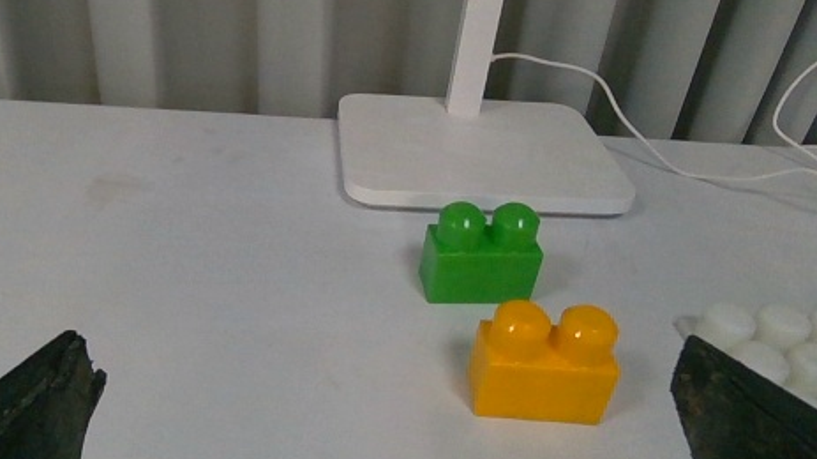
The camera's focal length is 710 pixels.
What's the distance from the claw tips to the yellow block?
I'd put it at 25.3 centimetres.

